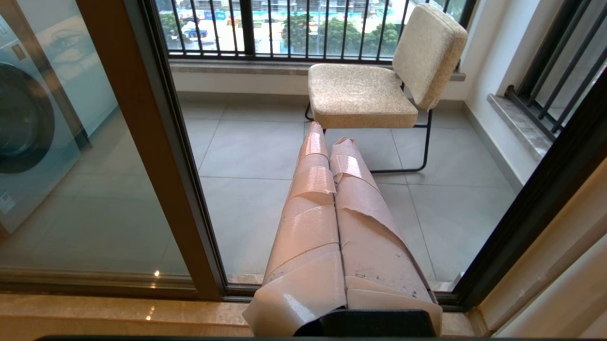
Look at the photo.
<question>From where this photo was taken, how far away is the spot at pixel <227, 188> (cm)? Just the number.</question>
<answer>175.0</answer>
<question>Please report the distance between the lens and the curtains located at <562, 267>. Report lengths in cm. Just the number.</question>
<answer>72.8</answer>
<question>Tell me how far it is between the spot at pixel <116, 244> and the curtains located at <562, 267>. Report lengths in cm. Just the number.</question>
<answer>125.1</answer>
